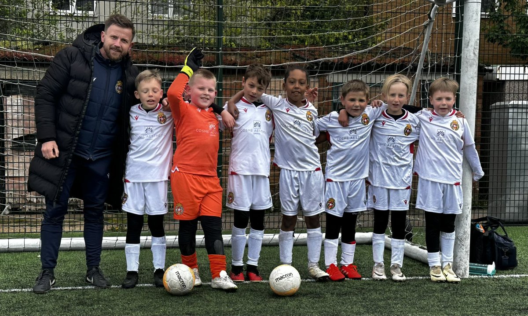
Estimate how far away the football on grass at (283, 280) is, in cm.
384.8
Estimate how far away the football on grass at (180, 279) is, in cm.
384.2
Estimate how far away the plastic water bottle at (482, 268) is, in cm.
469.9
